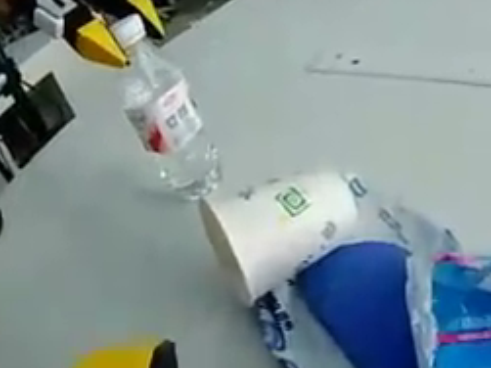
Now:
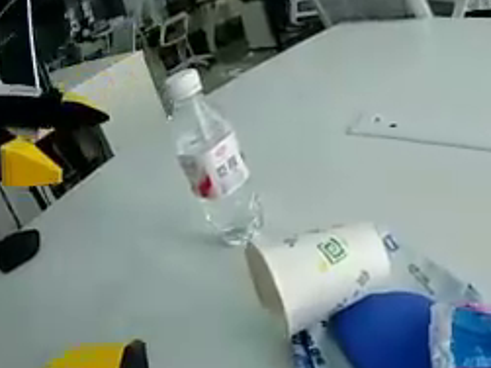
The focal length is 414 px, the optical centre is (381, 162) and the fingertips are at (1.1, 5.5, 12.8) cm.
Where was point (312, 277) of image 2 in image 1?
[272, 233]
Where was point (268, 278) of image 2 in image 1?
[224, 239]
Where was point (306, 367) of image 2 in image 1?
[274, 334]
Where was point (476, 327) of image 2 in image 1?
[459, 284]
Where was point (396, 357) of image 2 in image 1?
[371, 319]
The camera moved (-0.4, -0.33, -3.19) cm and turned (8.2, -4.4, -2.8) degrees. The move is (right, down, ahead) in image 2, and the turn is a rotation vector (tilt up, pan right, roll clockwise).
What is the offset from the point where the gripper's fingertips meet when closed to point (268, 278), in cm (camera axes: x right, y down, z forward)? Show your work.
In image 1: (224, 239)
Lens distortion: too large to triangulate
Depth by eye ≈ 24.8 cm
Right of the camera ≈ -7.1 cm
Down from the camera ≈ 7.4 cm
Offset = (right, down, depth) - fingertips = (-7.1, 7.4, 24.8) - (1.1, 5.5, 12.8) = (-8.2, 1.9, 12.0) cm
Would closing now pinch that exact spot? no
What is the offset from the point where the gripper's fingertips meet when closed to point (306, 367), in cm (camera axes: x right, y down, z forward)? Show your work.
In image 1: (274, 334)
Lens distortion: too large to triangulate
Depth by eye ≈ 24.8 cm
Right of the camera ≈ -5.0 cm
Down from the camera ≈ 13.6 cm
Offset = (right, down, depth) - fingertips = (-5.0, 13.6, 24.8) - (1.1, 5.5, 12.8) = (-6.1, 8.1, 12.0) cm
Would closing now pinch that exact spot? no
